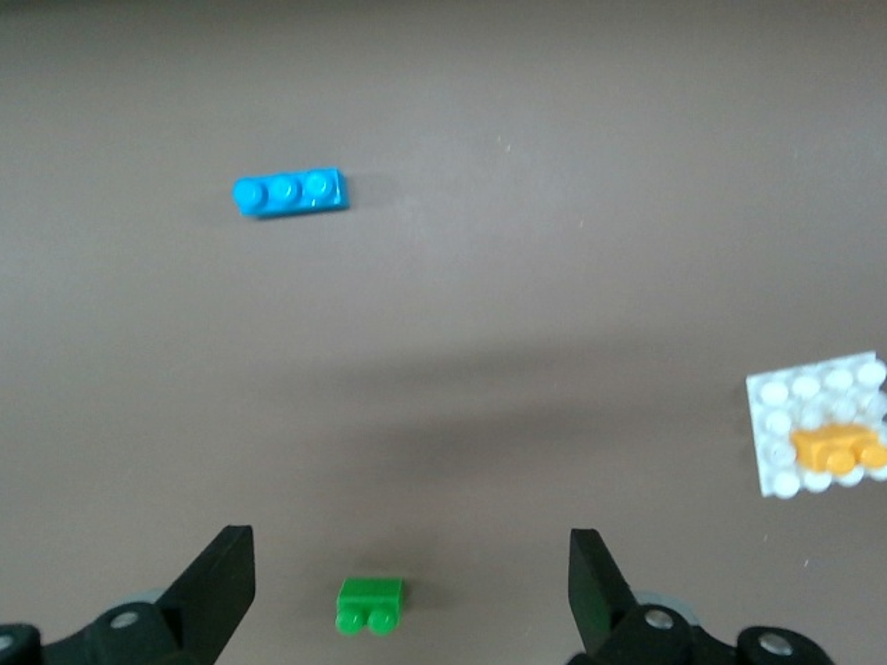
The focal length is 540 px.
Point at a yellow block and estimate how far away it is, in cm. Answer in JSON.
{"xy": [833, 449], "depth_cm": 49.8}
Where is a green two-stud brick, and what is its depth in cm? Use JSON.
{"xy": [370, 601], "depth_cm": 53.7}
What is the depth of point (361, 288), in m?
0.533
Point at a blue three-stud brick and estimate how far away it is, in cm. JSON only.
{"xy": [315, 190], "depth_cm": 47.1}
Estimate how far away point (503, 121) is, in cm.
51.0
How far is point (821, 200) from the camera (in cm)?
51.7
